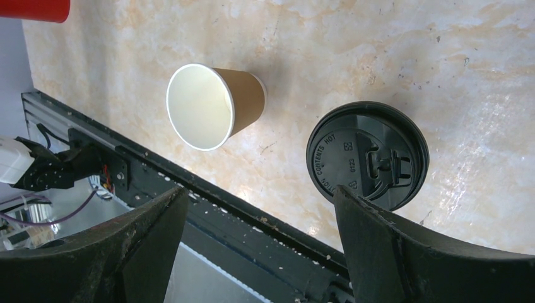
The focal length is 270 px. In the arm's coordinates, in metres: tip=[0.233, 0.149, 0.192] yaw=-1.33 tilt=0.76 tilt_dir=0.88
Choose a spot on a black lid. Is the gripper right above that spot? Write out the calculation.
Black lid: pixel (366, 148)
Where the gripper would land: (313, 153)
Gap right in the image ≈ 0.041 m
Gap up in the image ≈ 0.012 m
Image right, in the arm's axes = (cos(yaw), sin(yaw)) = (cos(-1.33), sin(-1.33)) = (0.238, -0.971)
Image up, in the arm's axes = (-sin(yaw), cos(yaw)) = (0.971, 0.238)
Move = gap right * image right + gap up * image up = 0.041 * (0.238, -0.971) + 0.012 * (0.971, 0.238) = (0.021, -0.037) m
New position = tip + move = (0.233, 0.149) + (0.021, -0.037) = (0.254, 0.112) m
Length of the move = sqrt(0.021^2 + (-0.037)^2) = 0.043 m
Lined up (within 0.02 m)? 0.043 >= 0.02, so no
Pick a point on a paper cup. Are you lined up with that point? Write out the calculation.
Paper cup: pixel (216, 98)
Where the gripper would land: (313, 153)
Gap right in the image ≈ -0.141 m
Gap up in the image ≈ 0.034 m
Image right, in the arm's axes = (cos(yaw), sin(yaw)) = (cos(-1.33), sin(-1.33)) = (0.238, -0.971)
Image up, in the arm's axes = (-sin(yaw), cos(yaw)) = (0.971, 0.238)
Move = gap right * image right + gap up * image up = -0.141 * (0.238, -0.971) + 0.034 * (0.971, 0.238) = (-0.001, 0.145) m
New position = tip + move = (0.233, 0.149) + (-0.001, 0.145) = (0.232, 0.294) m
Length of the move = sqrt((-0.001)^2 + 0.145^2) = 0.145 m
Lined up (within 0.02 m)? 0.145 >= 0.02, so no
